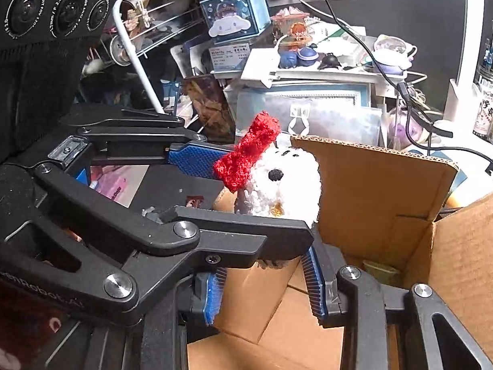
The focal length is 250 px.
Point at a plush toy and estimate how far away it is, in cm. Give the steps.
Pixel: (270, 180)
Endpoints: (236, 146), (313, 223)
Apparent span = √((313 − 236)² + (223 − 146)²) = 109 px
Real span ≈ 4.8 cm
Distance from the camera = focal length × real span ÷ apparent span = 250 × 4.8 ÷ 109 = 11.0 cm
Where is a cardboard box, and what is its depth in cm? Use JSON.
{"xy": [382, 211], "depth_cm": 20.0}
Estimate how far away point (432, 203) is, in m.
0.167
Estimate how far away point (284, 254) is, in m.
0.092
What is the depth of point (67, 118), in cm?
10.0
